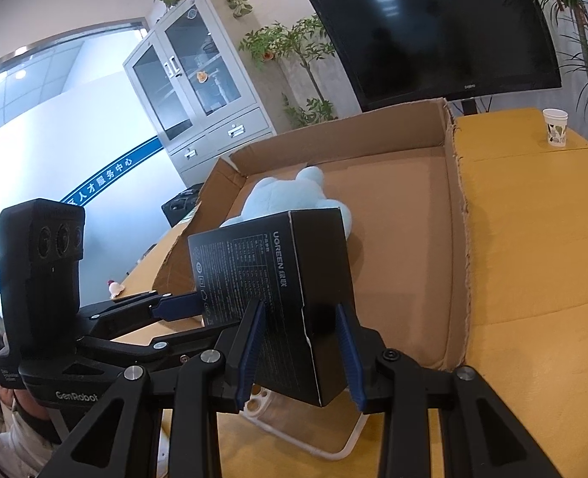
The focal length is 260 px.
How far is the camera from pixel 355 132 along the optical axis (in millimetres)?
412

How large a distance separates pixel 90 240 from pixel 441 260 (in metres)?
1.641

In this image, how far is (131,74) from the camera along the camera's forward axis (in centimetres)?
123.9

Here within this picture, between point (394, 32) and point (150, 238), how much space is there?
1842mm

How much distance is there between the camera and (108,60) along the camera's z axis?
1244mm

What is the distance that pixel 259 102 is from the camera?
45.65 inches

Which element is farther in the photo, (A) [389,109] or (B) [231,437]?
(A) [389,109]

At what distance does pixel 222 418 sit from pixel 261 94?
130.5cm

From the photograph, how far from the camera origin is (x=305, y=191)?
1.123 ft

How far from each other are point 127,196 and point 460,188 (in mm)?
1699

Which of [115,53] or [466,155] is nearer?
[466,155]

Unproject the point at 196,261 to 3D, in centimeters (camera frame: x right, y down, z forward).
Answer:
(-6.7, 1.6, 17.0)

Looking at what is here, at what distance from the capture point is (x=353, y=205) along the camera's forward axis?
386 millimetres

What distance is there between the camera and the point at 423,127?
35.2cm

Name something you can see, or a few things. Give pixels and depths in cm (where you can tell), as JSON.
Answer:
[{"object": "paper cup", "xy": [555, 127]}, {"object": "light-blue plush toy", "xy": [285, 195], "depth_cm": 33.6}, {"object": "open cardboard box", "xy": [451, 216]}, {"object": "black UGREEN box", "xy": [276, 284], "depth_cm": 12.0}]

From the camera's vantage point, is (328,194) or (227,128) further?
(227,128)

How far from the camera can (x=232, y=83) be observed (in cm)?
116.0

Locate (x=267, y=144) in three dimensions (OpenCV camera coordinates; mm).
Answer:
(-53, -190, 502)
